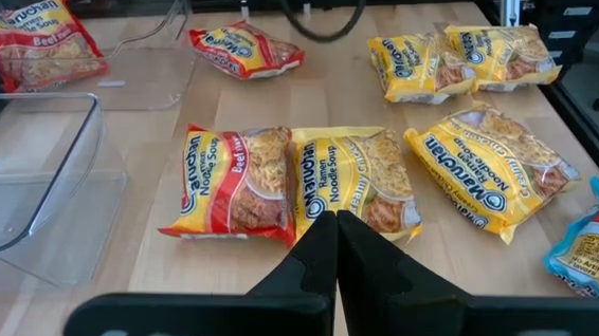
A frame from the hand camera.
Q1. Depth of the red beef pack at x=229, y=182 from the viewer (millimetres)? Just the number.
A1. 304

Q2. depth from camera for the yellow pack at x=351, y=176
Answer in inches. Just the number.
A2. 12.3

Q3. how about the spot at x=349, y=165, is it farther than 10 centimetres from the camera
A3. yep

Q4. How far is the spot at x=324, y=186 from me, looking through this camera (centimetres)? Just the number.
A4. 30.9

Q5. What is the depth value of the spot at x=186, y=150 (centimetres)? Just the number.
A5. 34.2

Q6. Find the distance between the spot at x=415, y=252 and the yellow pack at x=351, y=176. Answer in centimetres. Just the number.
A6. 8.7

